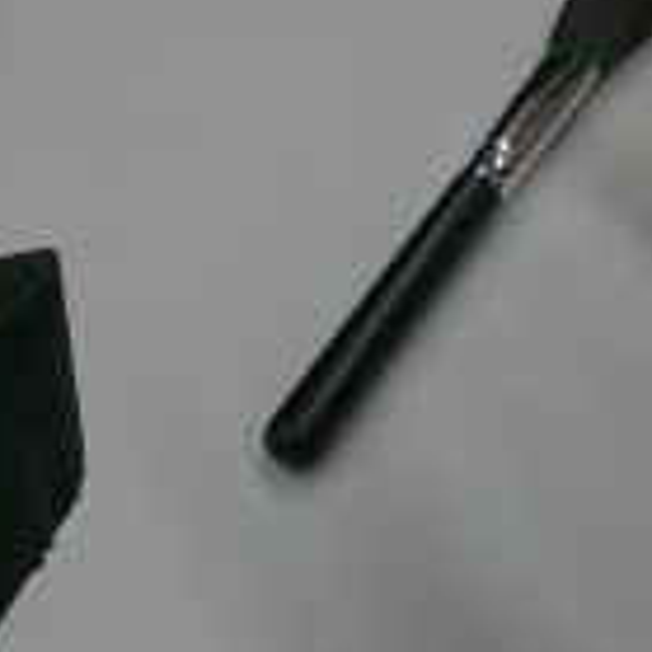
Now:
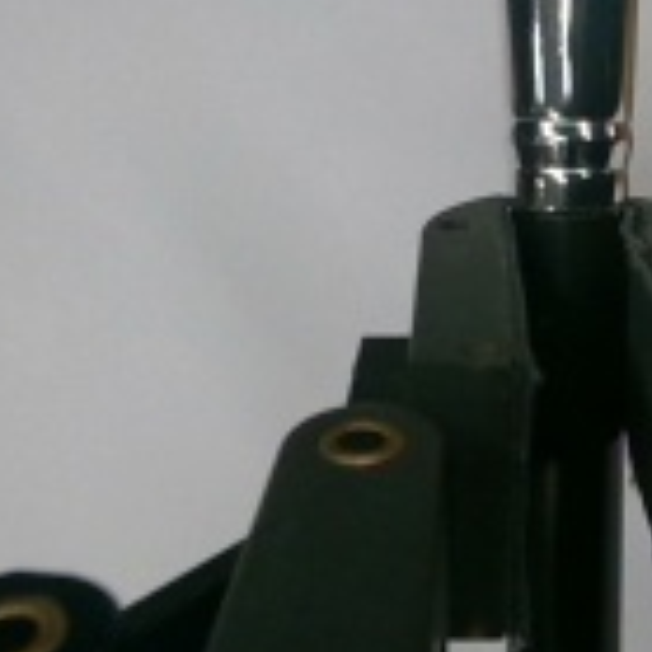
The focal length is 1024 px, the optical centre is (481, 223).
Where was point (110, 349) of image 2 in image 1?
[94, 217]
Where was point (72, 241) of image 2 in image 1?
[71, 126]
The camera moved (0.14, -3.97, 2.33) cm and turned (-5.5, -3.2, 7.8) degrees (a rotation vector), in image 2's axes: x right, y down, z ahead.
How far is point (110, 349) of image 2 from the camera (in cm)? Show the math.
In image 1: (94, 217)
Lens distortion: small
Corrected for the turn = (94, 217) rotated by (5.5, 3.2, -7.8) degrees = (153, 168)
Parallax in y = 168 − 349 = -181 px
Pixels from centre = 168 − 223 = -55 px
Depth = (focal length × move down − pixels from centre × move ahead) ÷ parallax = (1024 × (-3.97) − (-55) × 2.33) ÷ (-181) = (-4065.28 − (-128.15)) ÷ (-181) = -3937.13 ÷ (-181) = 21.8 cm
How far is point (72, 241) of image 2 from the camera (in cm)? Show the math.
In image 1: (71, 126)
Lens distortion: small
Corrected for the turn = (71, 126) rotated by (5.5, 3.2, -7.8) degrees = (116, 82)
Parallax in y = 82 − 241 = -159 px
Pixels from centre = 82 − 223 = -141 px
Depth = (focal length × move down − pixels from centre × move ahead) ÷ parallax = (1024 × (-3.97) − (-141) × 2.33) ÷ (-159) = (-4065.28 − (-328.53)) ÷ (-159) = -3736.75 ÷ (-159) = 23.5 cm
